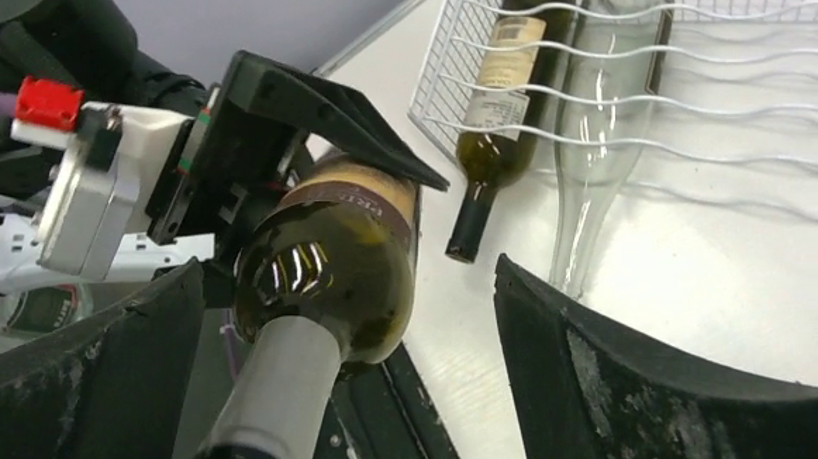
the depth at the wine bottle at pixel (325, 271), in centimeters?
19.7

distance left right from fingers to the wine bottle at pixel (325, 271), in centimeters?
1.0 to the left

